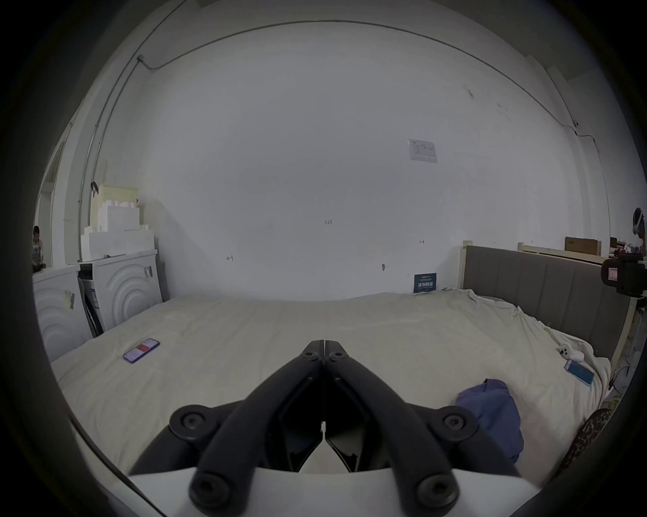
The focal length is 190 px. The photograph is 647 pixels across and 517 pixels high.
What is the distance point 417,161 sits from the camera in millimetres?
1078

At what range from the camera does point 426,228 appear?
44.78 inches

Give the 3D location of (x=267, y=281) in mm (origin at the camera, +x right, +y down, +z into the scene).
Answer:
(-359, 144, 1167)

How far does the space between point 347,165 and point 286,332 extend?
98.6 cm

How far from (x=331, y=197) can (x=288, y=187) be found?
10.69 inches

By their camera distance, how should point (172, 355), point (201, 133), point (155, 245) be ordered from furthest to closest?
point (155, 245)
point (201, 133)
point (172, 355)

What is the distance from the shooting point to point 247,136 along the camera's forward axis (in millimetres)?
1039

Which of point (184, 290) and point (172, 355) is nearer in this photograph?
point (172, 355)

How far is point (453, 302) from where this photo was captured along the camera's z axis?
867 mm

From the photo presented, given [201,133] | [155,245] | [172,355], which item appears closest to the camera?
[172,355]

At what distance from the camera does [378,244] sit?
1.147 metres

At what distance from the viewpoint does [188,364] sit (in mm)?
439

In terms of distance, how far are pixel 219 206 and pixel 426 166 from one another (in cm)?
140.4

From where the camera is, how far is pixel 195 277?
3.810 feet

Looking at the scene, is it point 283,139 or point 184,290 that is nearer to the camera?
point 283,139

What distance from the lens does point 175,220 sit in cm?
110.7

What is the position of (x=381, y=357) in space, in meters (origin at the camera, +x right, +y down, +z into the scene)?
(0.179, 0.307, 0.527)

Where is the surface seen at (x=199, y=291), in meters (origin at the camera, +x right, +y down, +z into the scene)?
(-0.891, 0.236, 1.173)

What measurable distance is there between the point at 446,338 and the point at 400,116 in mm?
1378

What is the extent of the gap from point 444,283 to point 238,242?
143.7 cm

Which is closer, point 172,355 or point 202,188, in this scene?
point 172,355

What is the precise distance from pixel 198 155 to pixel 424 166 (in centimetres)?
158.8

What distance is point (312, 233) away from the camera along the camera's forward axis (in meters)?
1.133
